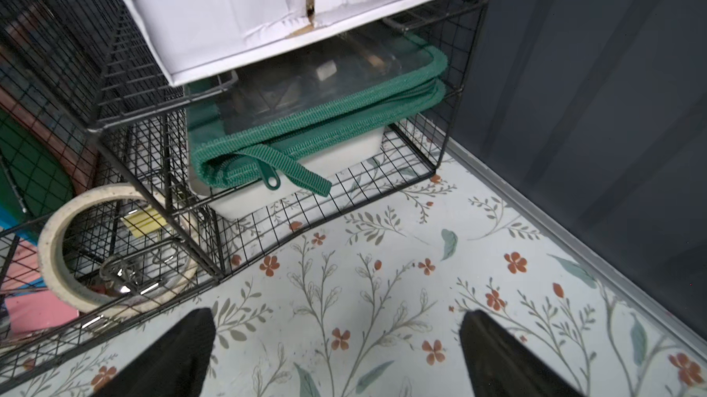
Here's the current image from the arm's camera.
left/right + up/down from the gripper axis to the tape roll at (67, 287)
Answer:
Move 7.1 in to the left and 2.1 in down.
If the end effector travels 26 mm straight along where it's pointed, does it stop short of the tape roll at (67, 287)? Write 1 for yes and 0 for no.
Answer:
1
